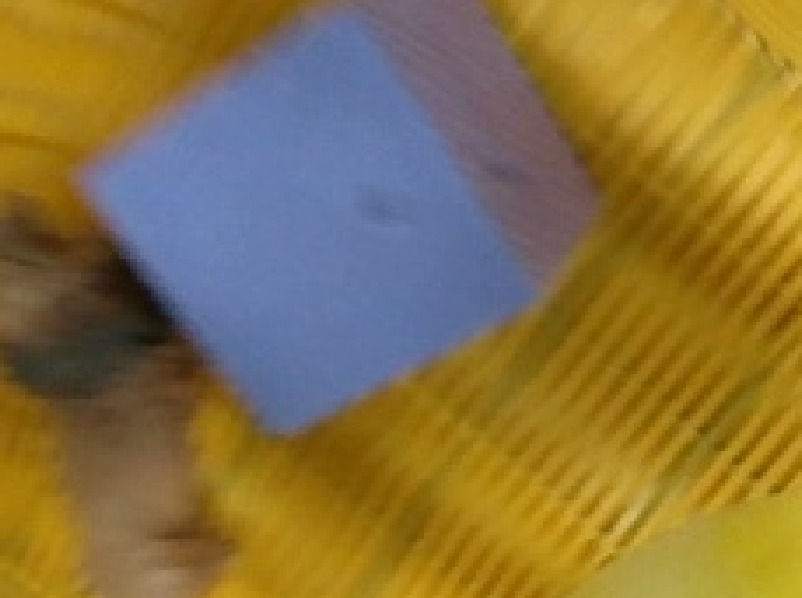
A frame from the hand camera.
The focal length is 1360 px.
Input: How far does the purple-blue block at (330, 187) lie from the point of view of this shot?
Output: 22.7 centimeters
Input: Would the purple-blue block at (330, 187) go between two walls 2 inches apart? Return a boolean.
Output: false
